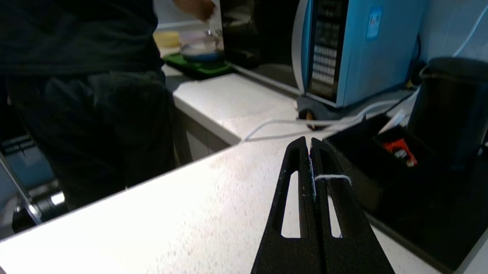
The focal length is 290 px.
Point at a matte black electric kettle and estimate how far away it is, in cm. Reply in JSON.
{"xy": [464, 84], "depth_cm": 42.2}
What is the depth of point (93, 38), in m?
0.664
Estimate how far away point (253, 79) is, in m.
0.921
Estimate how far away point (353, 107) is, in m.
0.731
